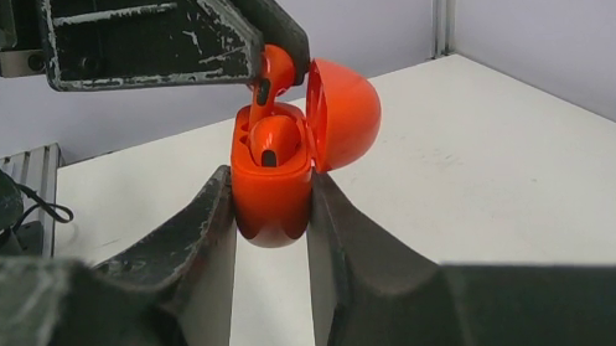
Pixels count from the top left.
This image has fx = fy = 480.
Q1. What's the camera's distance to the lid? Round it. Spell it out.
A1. Eleven centimetres.

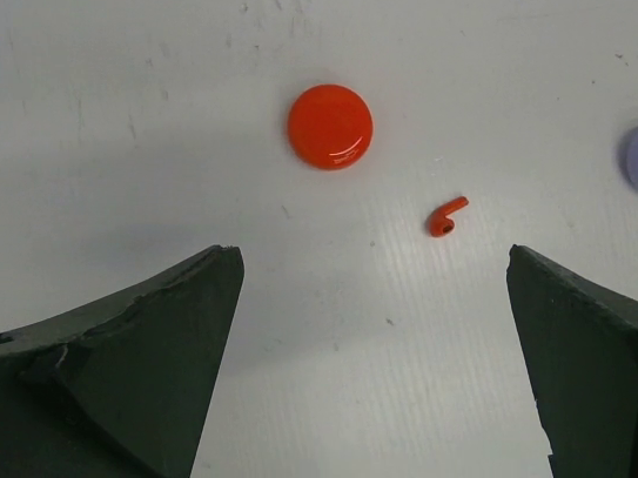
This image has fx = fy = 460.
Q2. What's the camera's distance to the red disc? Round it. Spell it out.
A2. Twenty-six centimetres.

